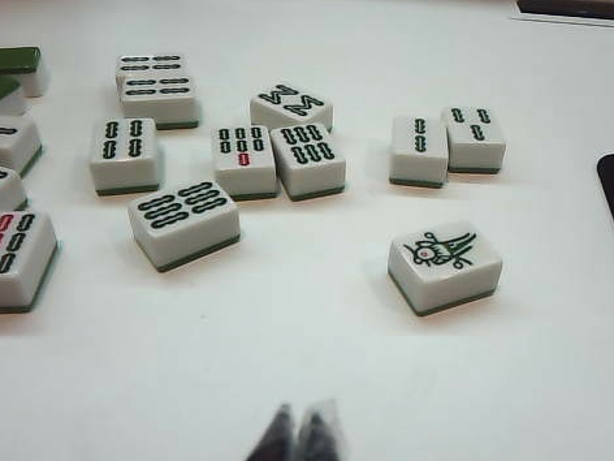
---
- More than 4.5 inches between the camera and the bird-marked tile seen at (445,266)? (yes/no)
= Yes
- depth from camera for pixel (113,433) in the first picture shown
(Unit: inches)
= 8.9
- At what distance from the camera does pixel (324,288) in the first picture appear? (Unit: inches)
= 11.0
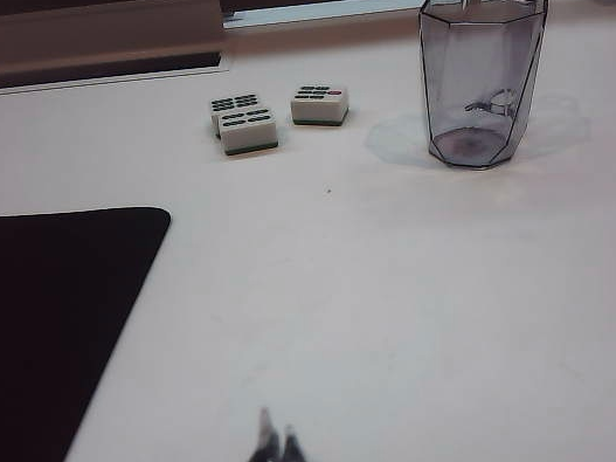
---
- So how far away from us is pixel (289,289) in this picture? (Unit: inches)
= 11.7
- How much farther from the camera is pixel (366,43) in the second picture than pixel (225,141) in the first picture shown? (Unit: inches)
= 11.0
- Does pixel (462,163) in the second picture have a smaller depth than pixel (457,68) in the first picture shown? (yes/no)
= Yes
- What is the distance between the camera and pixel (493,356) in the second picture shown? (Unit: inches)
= 9.7
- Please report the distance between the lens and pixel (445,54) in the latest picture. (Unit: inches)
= 13.1
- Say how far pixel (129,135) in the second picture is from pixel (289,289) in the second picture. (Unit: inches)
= 10.3
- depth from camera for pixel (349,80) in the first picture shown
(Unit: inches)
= 17.4
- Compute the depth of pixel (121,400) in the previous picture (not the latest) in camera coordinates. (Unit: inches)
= 9.3
